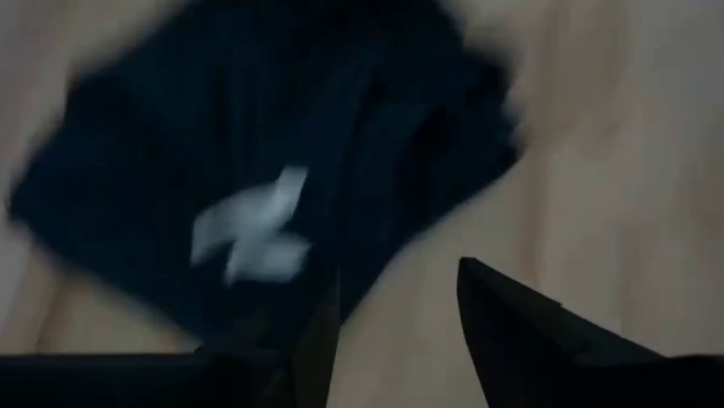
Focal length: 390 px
camera to point <433, 356> distance pls
[mm] A rough figure will do. Reply in plain English.

It's 182 mm away.

how far is point <311, 203> from point <433, 356> in real life
[mm] A rough figure will do. Reply in plain English.

I'd say 92 mm.

whats closer to the camera point <311, 203> or point <437, 20>
Reply in plain English.

Point <311, 203> is closest.

What's the range from the camera to point <83, 236>, in mm? A rough figure will do. Reply in plain English.

Point <83, 236> sits about 167 mm away.

